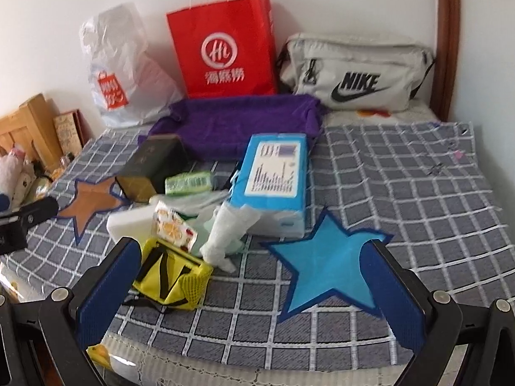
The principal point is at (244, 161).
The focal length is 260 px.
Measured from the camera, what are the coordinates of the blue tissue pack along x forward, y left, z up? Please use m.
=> [0.328, -0.024, -0.021]
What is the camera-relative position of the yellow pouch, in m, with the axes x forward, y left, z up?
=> [0.276, 0.091, -0.134]
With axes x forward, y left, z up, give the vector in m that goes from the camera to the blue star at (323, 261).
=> [0.283, -0.086, -0.113]
